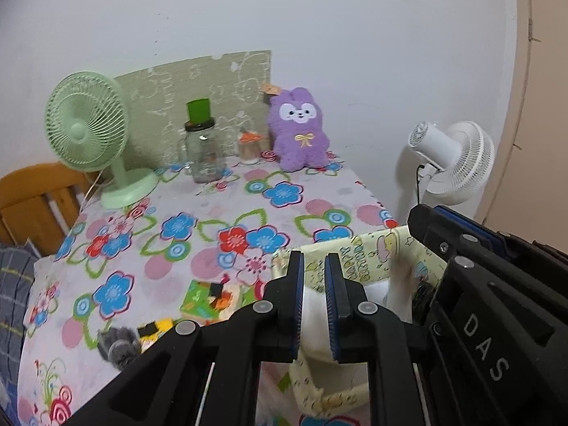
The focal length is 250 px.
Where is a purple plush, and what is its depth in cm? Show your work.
Location: (293, 116)
Opposite edges: (272, 134), (321, 125)
Size in the image = sqrt((321 - 272)^2 + (134 - 125)^2) = 50 px
True size: about 12.4 cm
Distance from the camera = focal length * true size / size in the image = 250 * 12.4 / 50 = 62.0 cm
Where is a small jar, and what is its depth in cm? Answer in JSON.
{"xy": [206, 162], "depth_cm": 52.8}
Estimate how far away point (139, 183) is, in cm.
51.3
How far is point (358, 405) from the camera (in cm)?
12.2
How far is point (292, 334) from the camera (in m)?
0.068
